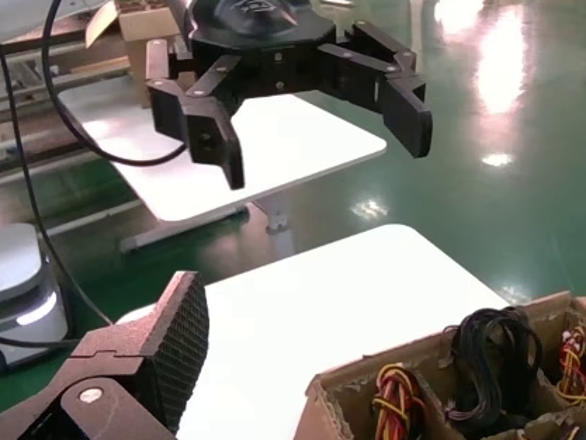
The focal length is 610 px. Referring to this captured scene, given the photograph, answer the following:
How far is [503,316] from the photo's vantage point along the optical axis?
0.491 meters

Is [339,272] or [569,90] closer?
[339,272]

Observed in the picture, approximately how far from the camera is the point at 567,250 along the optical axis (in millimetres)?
2046

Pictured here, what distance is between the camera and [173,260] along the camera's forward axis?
7.024 ft

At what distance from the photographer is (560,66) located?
3.569 m

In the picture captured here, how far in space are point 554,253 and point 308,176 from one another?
111.5cm

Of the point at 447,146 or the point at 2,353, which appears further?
the point at 447,146

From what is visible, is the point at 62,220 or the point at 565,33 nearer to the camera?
the point at 62,220

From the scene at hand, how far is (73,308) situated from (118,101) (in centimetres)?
65.7

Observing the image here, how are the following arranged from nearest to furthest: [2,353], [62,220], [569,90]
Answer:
1. [2,353]
2. [62,220]
3. [569,90]

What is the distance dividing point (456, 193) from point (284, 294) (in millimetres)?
1616

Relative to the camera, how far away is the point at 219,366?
877mm

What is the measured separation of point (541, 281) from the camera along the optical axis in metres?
1.925

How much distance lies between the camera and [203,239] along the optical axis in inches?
87.81

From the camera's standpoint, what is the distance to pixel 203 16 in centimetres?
34.2

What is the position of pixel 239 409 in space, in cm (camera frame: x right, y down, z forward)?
(-6.8, 24.9, 80.1)

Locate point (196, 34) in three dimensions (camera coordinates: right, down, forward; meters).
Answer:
(-0.050, -0.097, 0.336)

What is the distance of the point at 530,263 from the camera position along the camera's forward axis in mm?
2007

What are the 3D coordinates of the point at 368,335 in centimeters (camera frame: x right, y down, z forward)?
(11.3, 17.1, 89.1)

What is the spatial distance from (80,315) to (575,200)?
183.1 cm

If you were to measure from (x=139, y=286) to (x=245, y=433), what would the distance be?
1339 millimetres

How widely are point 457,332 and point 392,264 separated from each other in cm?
55.1

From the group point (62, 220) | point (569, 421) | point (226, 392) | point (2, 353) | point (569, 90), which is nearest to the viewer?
point (569, 421)
